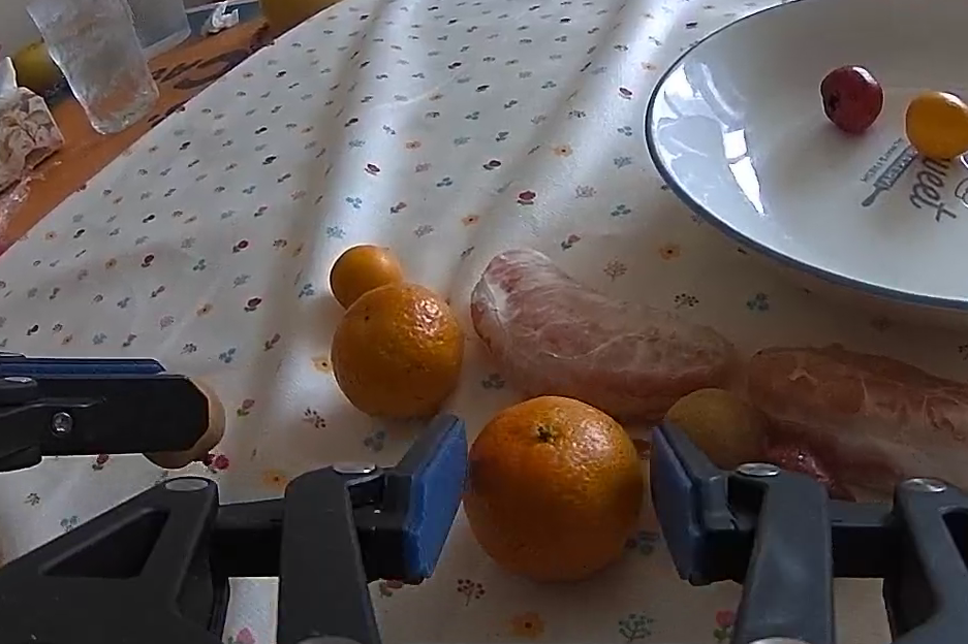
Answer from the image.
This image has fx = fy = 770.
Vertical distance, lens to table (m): 0.163
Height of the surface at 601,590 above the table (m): 0.000
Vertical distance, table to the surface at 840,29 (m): 0.028
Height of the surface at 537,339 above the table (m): 0.018
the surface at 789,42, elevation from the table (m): 0.028
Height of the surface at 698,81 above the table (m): 0.031
